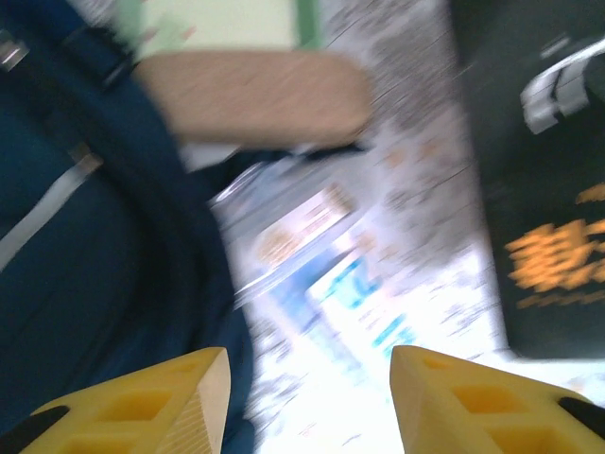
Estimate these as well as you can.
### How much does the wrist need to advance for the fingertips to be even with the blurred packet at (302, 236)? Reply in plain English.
The fingertips would come level with the blurred packet at (302, 236) after a forward move of 15.9 centimeters.

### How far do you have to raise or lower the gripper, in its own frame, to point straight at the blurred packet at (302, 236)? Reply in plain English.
The up/down offset of the blurred packet at (302, 236) from the tool axis, in the end effector's frame, is 4.6 centimeters down.

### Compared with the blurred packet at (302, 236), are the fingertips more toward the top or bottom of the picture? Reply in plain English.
The fingertips are nearer the bottom of the picture than the blurred packet at (302, 236).

